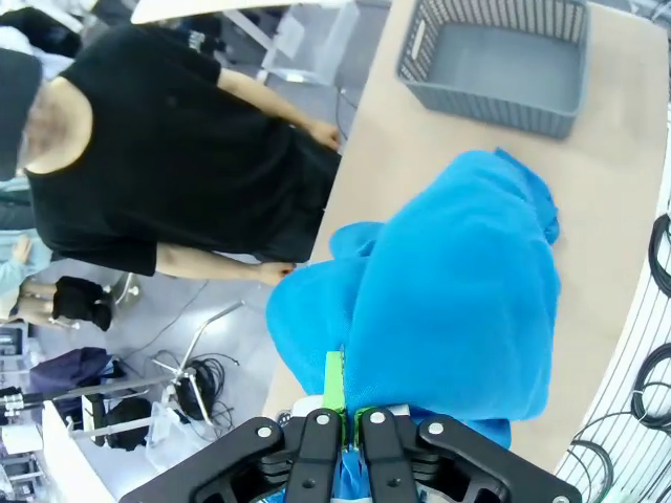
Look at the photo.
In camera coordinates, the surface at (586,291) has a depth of 20.6 inches.
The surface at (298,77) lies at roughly 70.8 inches from the camera.
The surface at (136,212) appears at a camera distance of 23.1 inches.
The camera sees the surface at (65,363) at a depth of 84.1 inches.
